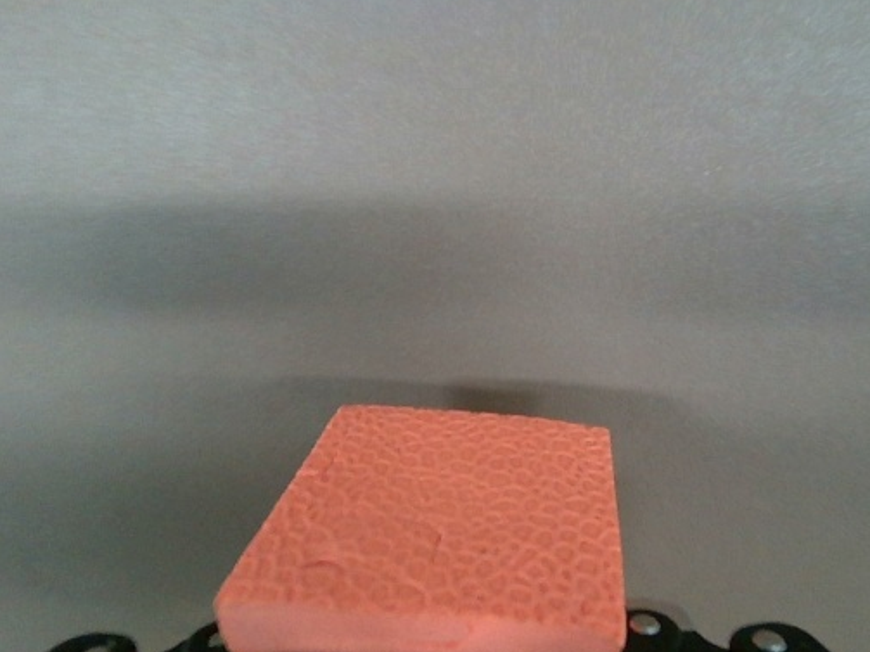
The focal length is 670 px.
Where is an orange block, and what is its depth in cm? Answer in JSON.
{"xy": [445, 540], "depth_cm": 11.6}
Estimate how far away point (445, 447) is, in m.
0.143
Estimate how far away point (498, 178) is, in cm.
17.3
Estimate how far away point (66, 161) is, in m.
0.182
